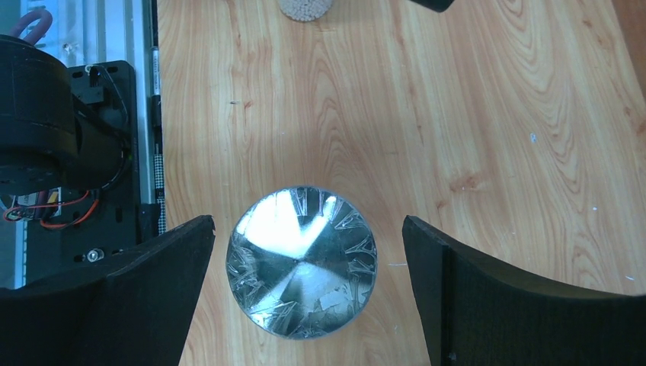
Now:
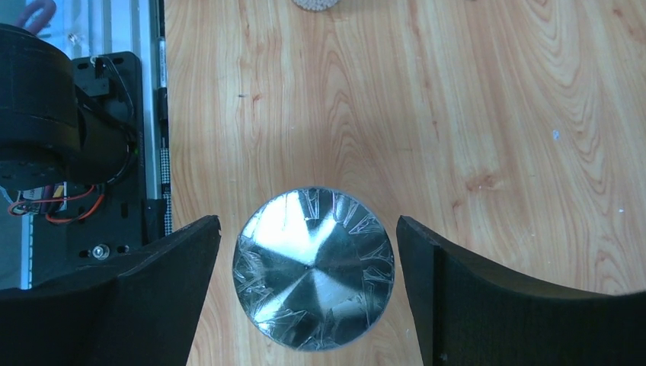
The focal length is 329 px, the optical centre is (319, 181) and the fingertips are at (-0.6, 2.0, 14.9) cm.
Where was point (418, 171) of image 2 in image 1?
[404, 173]
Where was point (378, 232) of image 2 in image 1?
[362, 227]
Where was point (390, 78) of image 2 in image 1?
[376, 85]
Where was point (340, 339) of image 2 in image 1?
[328, 327]
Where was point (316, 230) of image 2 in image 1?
[305, 226]
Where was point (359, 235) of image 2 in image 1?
[345, 230]
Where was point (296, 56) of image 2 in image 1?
[286, 65]
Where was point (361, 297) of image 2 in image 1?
[346, 288]
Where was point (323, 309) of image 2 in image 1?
[311, 300]
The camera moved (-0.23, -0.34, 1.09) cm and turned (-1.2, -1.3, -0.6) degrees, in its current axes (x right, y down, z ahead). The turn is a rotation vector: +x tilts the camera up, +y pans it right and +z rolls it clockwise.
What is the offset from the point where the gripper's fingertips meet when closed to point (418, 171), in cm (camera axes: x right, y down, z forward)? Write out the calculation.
Same point in image 1: (404, 173)
Lens distortion: small
With the camera's turn undone = (404, 173) rotated by (1.2, 1.3, 0.6) degrees = (412, 167)
Shift in x = 412 - 418 = -6 px, too small to triangulate
Depth ≈ 29.5 cm
Right of the camera = (x - centre x) * depth / focal length = (418 - 319) * 29.5 / 329 = 8.9 cm
Down from the camera = (y - centre y) * depth / focal length = (171 - 181) * 29.5 / 329 = -0.9 cm
From the fingertips = (right, down, depth) - fingertips = (8.9, -0.9, 29.5) - (-0.6, 2.0, 14.9) = (9.5, -2.9, 14.6) cm
Between the fingers? no
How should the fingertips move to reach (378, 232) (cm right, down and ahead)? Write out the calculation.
Same point in image 1: (362, 227)
Lens distortion: small
With the camera's turn undone = (362, 227) rotated by (1.2, 1.3, 0.6) degrees = (369, 221)
Shift in y = 221 - 232 = -11 px
Pixels from centre = 221 - 181 = 40 px
Depth = (focal length * move down - pixels from centre * move ahead) / shift = (329 * (-0.34) - 40 * 1.09) / (-11) = (-111.86 - 43.6) / (-11) = -155.46 / (-11) = 14.1 cm
Right of the camera = (x - centre x) * depth / focal length = (378 - 319) * 14.1 / 329 = 2.5 cm
Down from the camera = (y - centre y) * depth / focal length = (232 - 181) * 14.1 / 329 = 2.2 cm
From the fingertips = (right, down, depth) - fingertips = (2.5, 2.2, 14.1) - (-0.6, 2.0, 14.9) = (3.1, 0.2, -0.8) cm
Between the fingers? maybe
